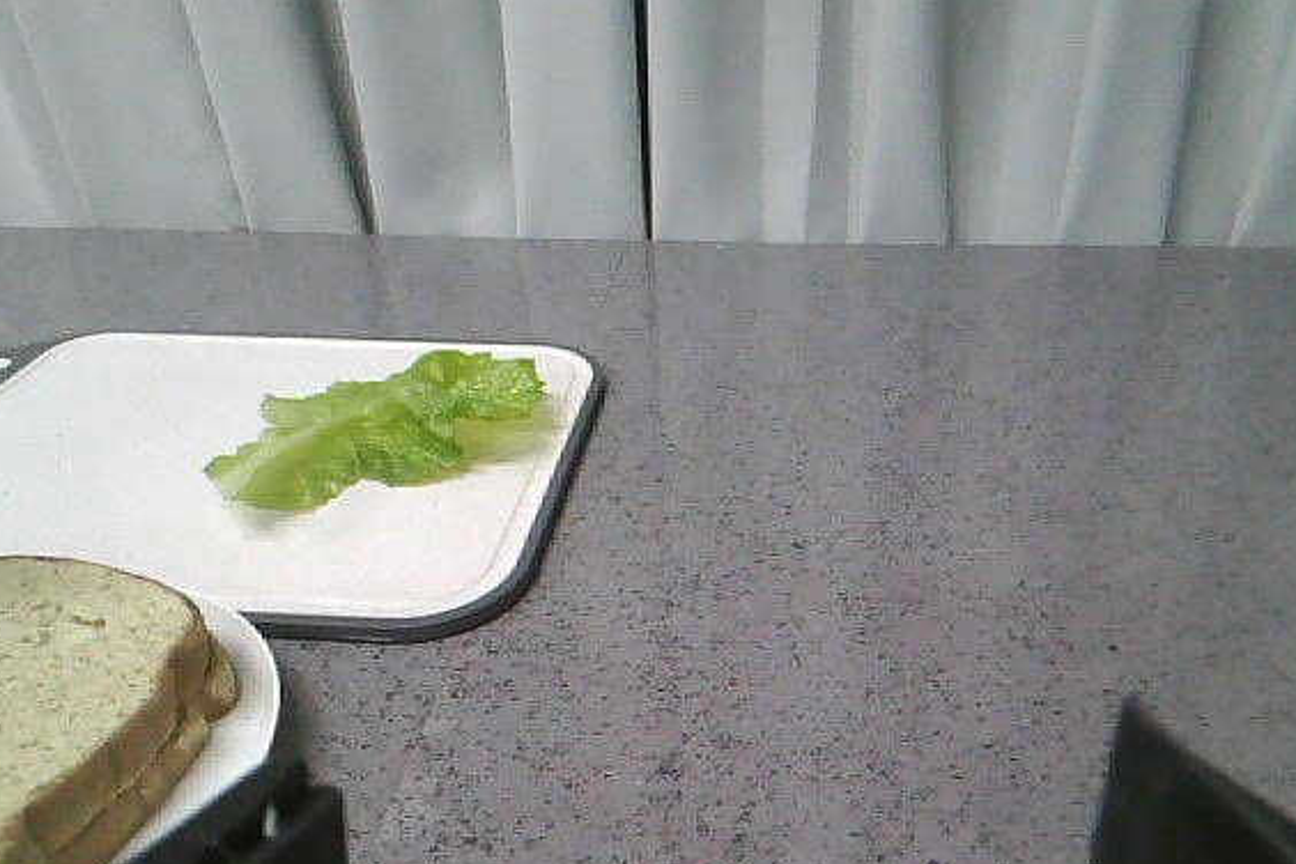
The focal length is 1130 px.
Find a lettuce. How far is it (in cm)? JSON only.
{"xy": [338, 437], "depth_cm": 50.4}
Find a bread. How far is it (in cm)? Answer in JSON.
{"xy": [97, 674], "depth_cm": 34.5}
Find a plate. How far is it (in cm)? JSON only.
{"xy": [242, 736], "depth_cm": 36.6}
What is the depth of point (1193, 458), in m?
0.517
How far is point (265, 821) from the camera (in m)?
0.099
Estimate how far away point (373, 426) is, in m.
0.509
